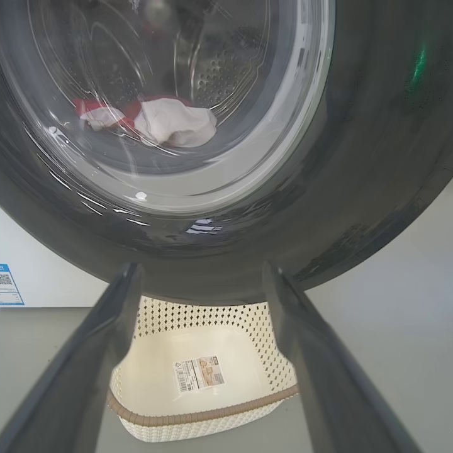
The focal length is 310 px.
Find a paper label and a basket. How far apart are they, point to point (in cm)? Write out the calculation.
Paper label: at (198, 373), depth ≈ 55.0 cm
Basket: at (201, 346), depth ≈ 58.8 cm
Difference in the image plane ≈ 3.5 cm
Depth difference = 58.8 − 55.0 = 3.8 cm
Total distance = √(difference in the image plane² + depth difference²) = √(3.5² + 3.8²) = 5.2 cm
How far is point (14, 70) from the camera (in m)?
0.329
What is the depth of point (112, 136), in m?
0.433
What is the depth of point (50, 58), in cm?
36.0
